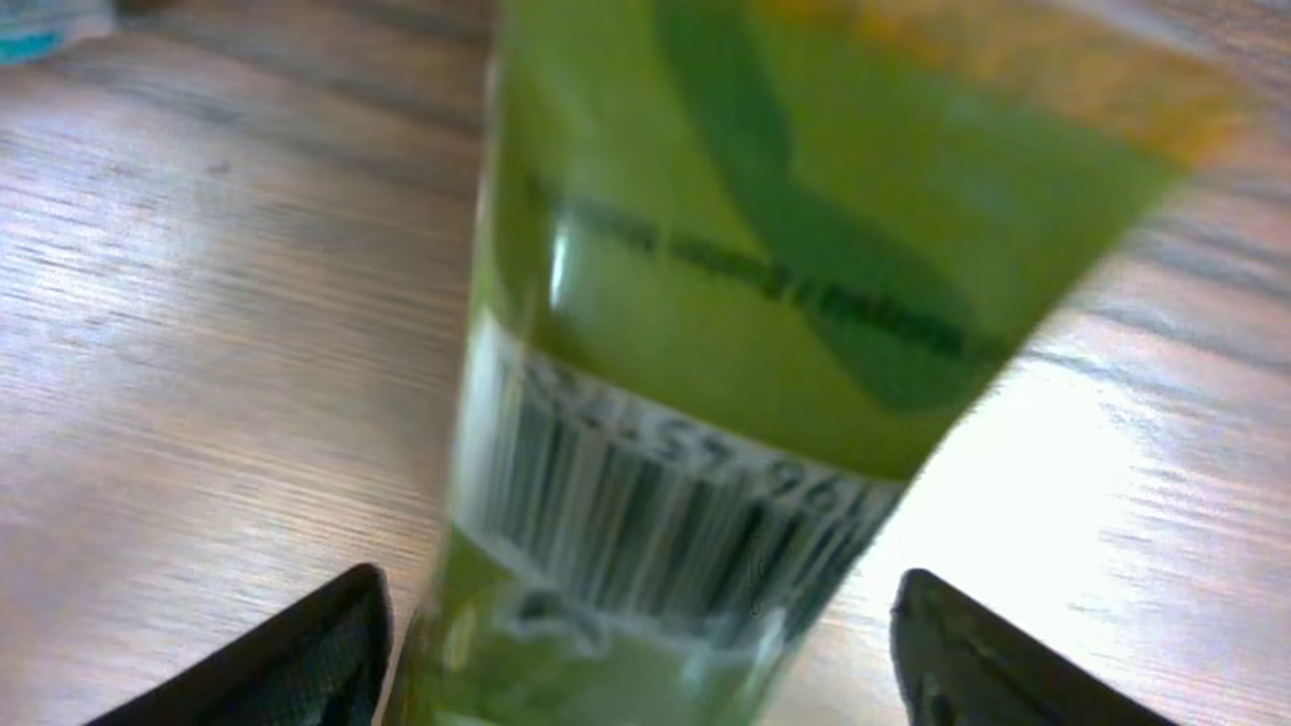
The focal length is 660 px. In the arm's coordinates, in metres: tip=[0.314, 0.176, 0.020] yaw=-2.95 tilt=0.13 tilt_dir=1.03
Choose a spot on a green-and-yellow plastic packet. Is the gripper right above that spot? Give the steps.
Green-and-yellow plastic packet: at (813, 184)
Where the gripper would land: (654, 466)
Offset right in the image ≈ 0.018 m
Offset up in the image ≈ 0.058 m
Image right, in the arm's axes = (cos(yaw), sin(yaw)) = (cos(-2.95), sin(-2.95)) = (-0.982, -0.190)
Image up, in the arm's axes = (-sin(yaw), cos(yaw)) = (0.190, -0.982)
Move = offset right * image right + offset up * image up = 0.018 * (-0.982, -0.190) + 0.058 * (0.190, -0.982) = (-0.007, -0.060) m
Goal = tip + move = (0.314, 0.176) + (-0.007, -0.060) = (0.307, 0.116) m
Distance to move = sqrt((-0.007)^2 + (-0.060)^2) = 0.060 m
Lined up (within 0.02 m)? 0.060 >= 0.02, so no
